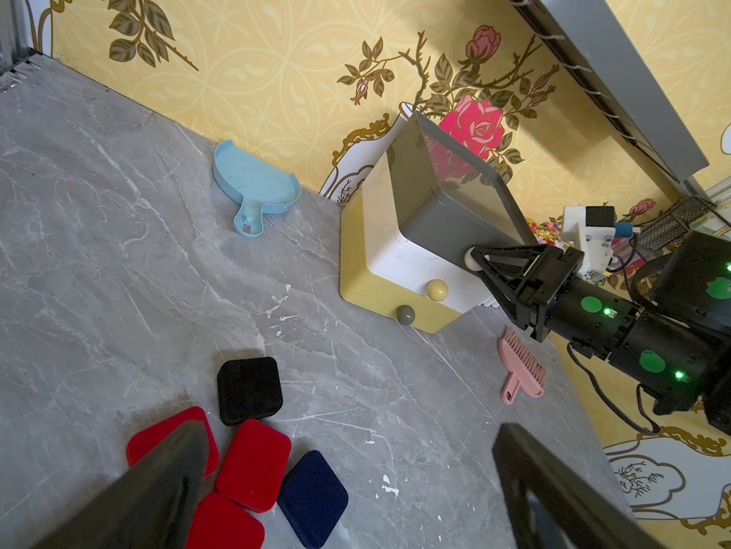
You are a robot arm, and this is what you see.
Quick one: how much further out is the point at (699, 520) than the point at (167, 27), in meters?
0.234
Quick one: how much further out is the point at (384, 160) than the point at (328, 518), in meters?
0.201
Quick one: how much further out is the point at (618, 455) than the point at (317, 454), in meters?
0.424
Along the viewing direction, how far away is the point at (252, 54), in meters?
0.423
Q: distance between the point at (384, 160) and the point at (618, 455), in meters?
0.802
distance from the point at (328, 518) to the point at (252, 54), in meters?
0.540
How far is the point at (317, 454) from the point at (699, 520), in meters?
0.778
